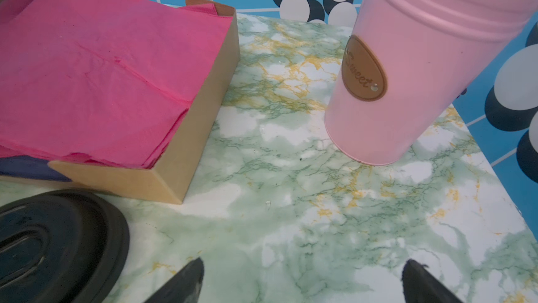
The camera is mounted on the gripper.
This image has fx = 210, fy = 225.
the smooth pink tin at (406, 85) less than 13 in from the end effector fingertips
Yes.
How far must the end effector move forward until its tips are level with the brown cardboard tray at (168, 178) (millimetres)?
Around 62 mm.
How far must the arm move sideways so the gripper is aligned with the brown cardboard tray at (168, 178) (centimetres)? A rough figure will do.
Left 9 cm.
